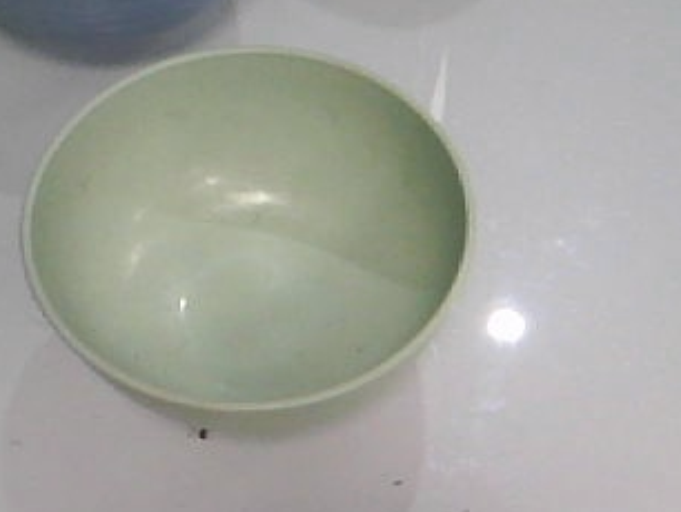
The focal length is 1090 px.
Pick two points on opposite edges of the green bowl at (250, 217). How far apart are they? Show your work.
True size ~ 12.9 cm
Opposite edges: (25, 229), (466, 229)
Apparent size = 466 - 25 = 441 px
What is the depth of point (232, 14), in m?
0.448
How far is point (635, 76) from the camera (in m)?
0.441
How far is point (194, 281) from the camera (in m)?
0.369
